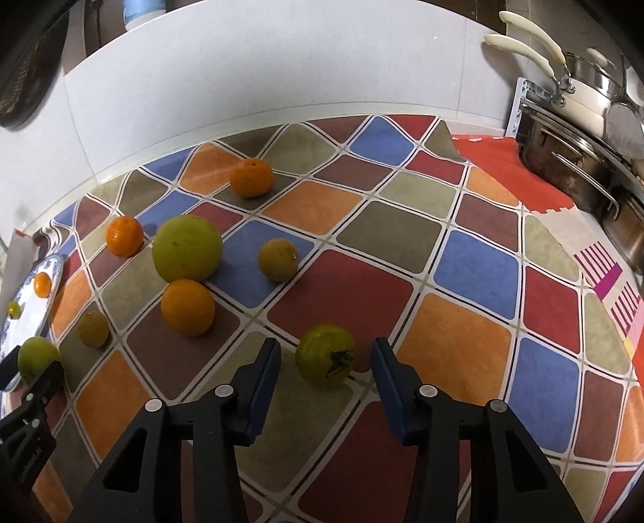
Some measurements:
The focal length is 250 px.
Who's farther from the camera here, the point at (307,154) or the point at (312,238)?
point at (307,154)

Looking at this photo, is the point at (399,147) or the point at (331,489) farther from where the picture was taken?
point at (399,147)

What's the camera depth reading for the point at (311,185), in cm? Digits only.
24.0

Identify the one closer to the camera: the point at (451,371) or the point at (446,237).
point at (451,371)

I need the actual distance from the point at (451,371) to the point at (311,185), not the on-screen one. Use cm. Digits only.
20.7

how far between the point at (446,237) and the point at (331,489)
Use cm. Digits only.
19.1

